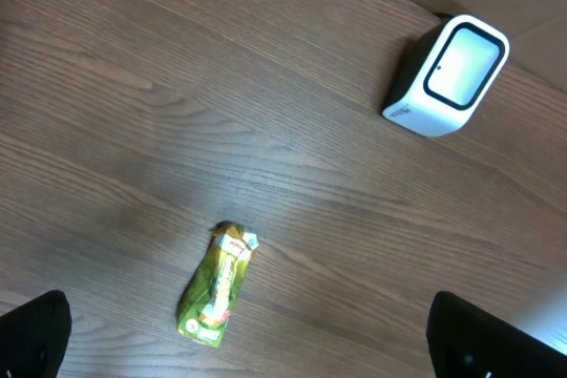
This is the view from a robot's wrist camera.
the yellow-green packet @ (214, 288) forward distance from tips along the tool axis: 0.22 m
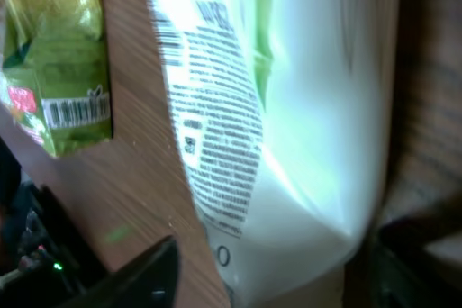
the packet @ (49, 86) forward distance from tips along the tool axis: 0.09 m
